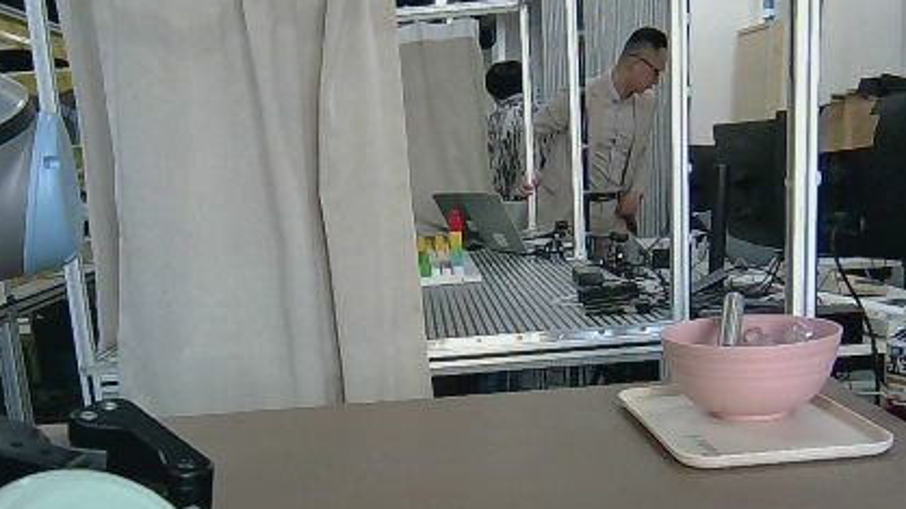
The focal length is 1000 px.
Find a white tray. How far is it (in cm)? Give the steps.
Location: (822, 427)
Opposite edges: (642, 422), (891, 440)
Size in the image = sqrt((891 - 642)**2 + (440 - 422)**2) = 250 px
True size ~ 24.8 cm
Distance from the camera = focal length * true size / size in the image = 1000 * 24.8 / 250 = 99.2 cm
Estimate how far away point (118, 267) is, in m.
2.036
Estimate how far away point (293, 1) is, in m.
1.834
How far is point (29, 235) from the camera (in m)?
0.765
